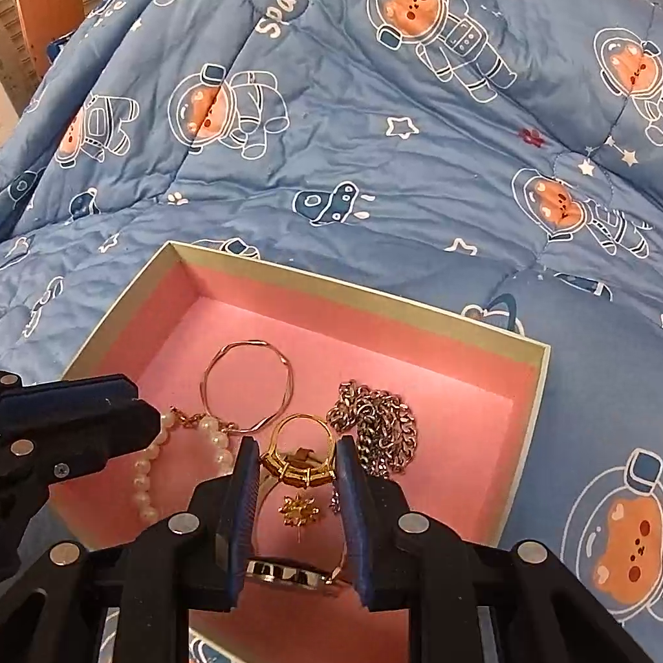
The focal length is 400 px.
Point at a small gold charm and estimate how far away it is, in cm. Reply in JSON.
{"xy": [297, 512], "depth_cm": 15.8}
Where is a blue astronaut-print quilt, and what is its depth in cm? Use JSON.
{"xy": [556, 156], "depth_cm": 24.4}
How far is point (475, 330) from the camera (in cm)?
14.8
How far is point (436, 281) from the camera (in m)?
0.217
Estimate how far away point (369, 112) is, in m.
0.283
